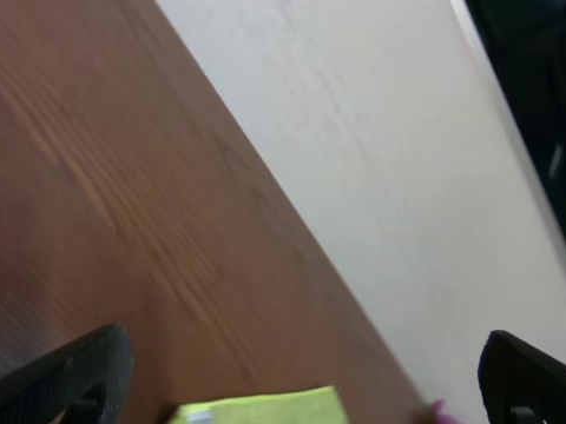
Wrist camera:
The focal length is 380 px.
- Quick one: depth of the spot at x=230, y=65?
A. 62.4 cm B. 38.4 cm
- A.
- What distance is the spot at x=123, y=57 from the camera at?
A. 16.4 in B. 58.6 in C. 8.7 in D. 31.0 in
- A.
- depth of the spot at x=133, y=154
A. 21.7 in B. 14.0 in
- B.
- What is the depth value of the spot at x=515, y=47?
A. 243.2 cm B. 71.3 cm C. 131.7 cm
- B.
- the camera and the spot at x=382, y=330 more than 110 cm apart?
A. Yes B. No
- B.
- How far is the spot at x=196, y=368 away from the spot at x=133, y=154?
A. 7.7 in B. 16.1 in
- A.
